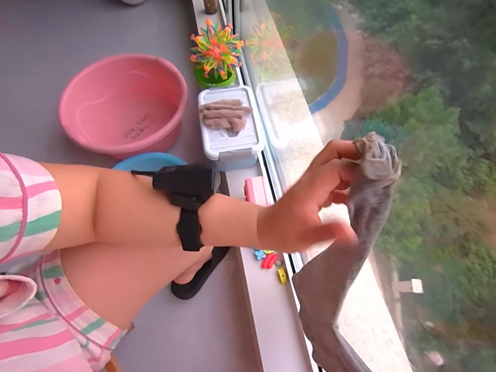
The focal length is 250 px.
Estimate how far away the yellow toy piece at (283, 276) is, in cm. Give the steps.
Edges: (279, 268), (285, 283)
Physical size ≈ 4.6 cm
Apparent size = √((285 − 279)² + (283 − 268)²) = 16 px
Distance = focal length × physical size ÷ apparent size = 250 × 4.6 ÷ 16 = 71.9 cm
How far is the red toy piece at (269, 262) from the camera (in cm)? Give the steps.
Edges: (275, 253), (263, 268)
Physical size ≈ 5.4 cm
Apparent size = √((275 − 263)² + (268 − 253)²) = 19 px
Distance = focal length × physical size ÷ apparent size = 250 × 5.4 ÷ 19 = 71.1 cm
